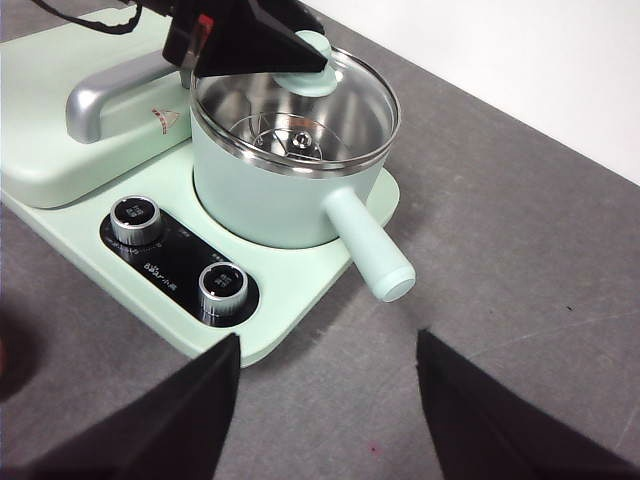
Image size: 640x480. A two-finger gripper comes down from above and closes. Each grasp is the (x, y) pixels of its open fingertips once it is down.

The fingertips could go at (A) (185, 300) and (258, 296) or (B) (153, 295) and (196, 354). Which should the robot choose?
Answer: A

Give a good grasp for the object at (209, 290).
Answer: [[183, 289], [261, 296]]

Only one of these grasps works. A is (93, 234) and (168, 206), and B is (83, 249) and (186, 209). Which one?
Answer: A

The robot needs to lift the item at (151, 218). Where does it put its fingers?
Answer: [[103, 240], [166, 210]]

